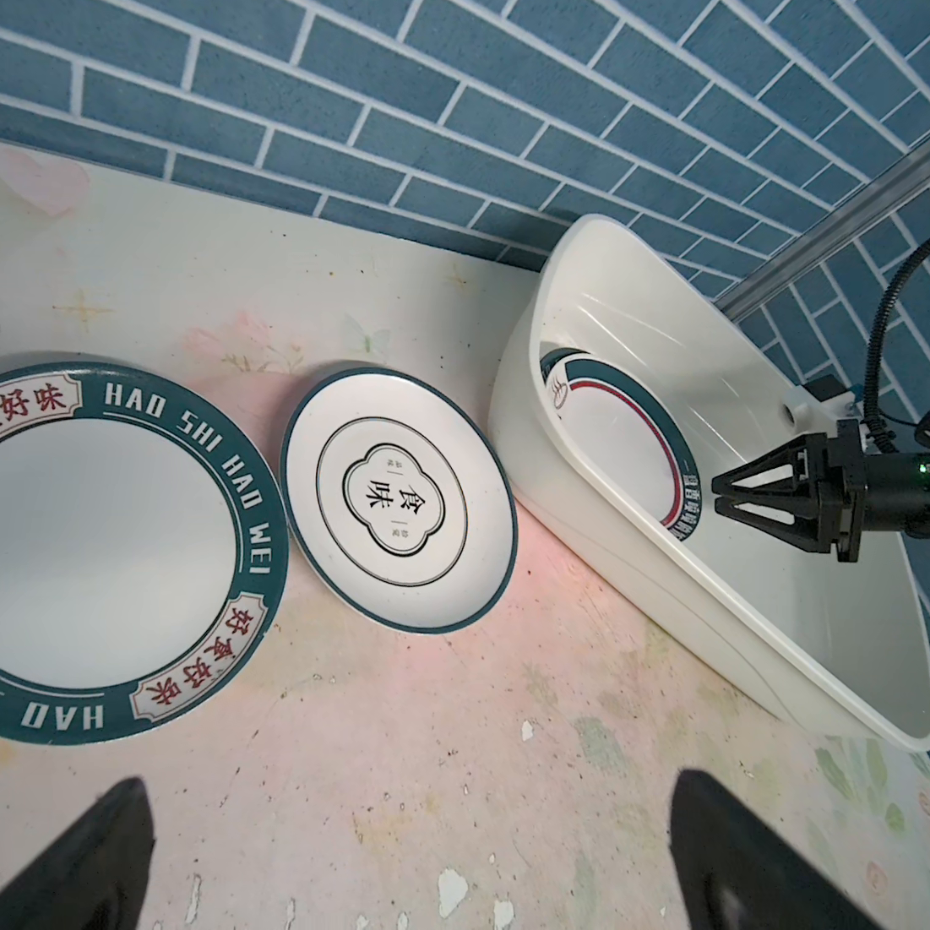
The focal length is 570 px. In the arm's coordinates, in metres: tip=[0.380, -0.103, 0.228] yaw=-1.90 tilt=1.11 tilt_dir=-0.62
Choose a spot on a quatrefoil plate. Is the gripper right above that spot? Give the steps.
Quatrefoil plate: pixel (397, 499)
Going straight down, the gripper lands at: (170, 819)
Gap right in the image ~ 0.107 m
Gap up in the image ~ 0.174 m
Image right, in the arm's axes = (cos(yaw), sin(yaw)) = (cos(-1.90), sin(-1.90)) = (-0.323, -0.946)
Image up, in the arm's axes = (-sin(yaw), cos(yaw)) = (0.946, -0.323)
Move = gap right * image right + gap up * image up = 0.107 * (-0.323, -0.946) + 0.174 * (0.946, -0.323) = (0.130, -0.157) m
Target = tip + move = (0.380, -0.103) + (0.130, -0.157) = (0.510, -0.260) m
Length of the move = sqrt(0.130**2 + (-0.157)**2) = 0.204 m
Lined up (within 0.02 m)? 0.204 >= 0.02, so no
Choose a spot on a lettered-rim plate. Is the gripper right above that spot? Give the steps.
Lettered-rim plate: pixel (75, 549)
Going straight down, the gripper lands at: (170, 819)
Gap right in the image ~ -0.067 m
Gap up in the image ~ 0.105 m
Image right, in the arm's axes = (cos(yaw), sin(yaw)) = (cos(-1.90), sin(-1.90)) = (-0.323, -0.946)
Image up, in the arm's axes = (-sin(yaw), cos(yaw)) = (0.946, -0.323)
Move = gap right * image right + gap up * image up = -0.067 * (-0.323, -0.946) + 0.105 * (0.946, -0.323) = (0.121, 0.029) m
Target = tip + move = (0.380, -0.103) + (0.121, 0.029) = (0.501, -0.074) m
Length of the move = sqrt(0.121**2 + 0.029**2) = 0.124 m
Lined up (within 0.02 m)? 0.124 >= 0.02, so no
